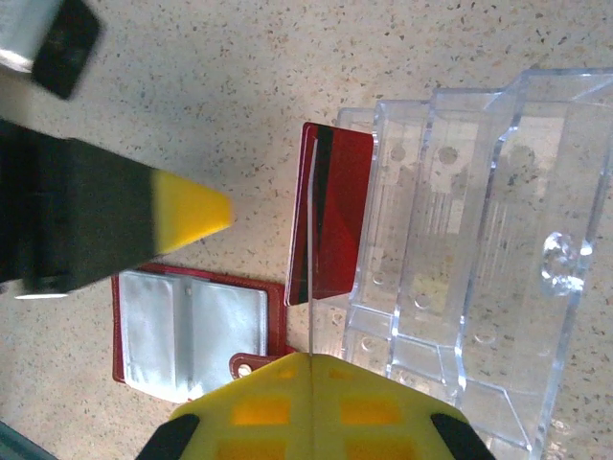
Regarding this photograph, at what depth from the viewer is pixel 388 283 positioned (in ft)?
0.70

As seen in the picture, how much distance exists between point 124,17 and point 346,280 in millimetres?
254

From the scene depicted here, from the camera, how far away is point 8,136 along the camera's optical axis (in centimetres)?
13.4

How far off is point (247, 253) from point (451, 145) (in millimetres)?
141

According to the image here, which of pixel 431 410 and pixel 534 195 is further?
pixel 534 195

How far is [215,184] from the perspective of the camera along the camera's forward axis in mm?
256

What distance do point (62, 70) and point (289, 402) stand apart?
0.17 metres

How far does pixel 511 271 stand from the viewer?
0.19m

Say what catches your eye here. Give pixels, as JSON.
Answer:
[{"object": "clear plastic case", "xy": [480, 268]}]

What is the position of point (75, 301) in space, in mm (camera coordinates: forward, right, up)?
(335, -210, -61)

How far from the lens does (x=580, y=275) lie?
0.17 metres

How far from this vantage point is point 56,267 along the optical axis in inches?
5.99

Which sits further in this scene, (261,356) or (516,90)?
(261,356)

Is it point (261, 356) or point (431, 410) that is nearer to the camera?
point (431, 410)

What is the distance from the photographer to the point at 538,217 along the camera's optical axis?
7.04 inches

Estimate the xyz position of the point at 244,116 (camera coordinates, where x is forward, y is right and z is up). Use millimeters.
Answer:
(240, -41, 75)

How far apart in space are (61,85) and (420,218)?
18.4cm

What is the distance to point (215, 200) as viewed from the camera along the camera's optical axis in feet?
0.56
